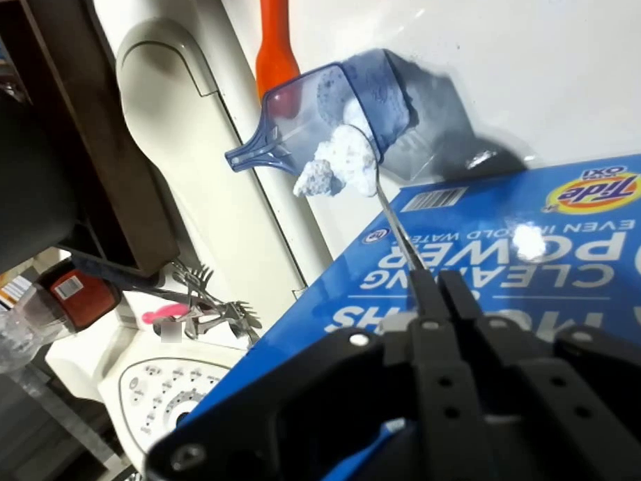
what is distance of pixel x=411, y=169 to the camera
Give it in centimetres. Roughly 37.0 cm from the viewpoint.
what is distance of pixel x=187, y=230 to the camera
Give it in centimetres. Roughly 58.4 cm from the viewpoint.
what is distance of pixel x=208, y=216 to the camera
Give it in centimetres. Roughly 52.5 cm from the viewpoint.
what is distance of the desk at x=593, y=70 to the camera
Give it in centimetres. Roughly 27.1 cm from the viewpoint.
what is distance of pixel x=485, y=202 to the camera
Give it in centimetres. Roughly 29.7 cm from the viewpoint.
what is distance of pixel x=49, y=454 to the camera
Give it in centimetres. Roughly 110.3 cm from the viewpoint.
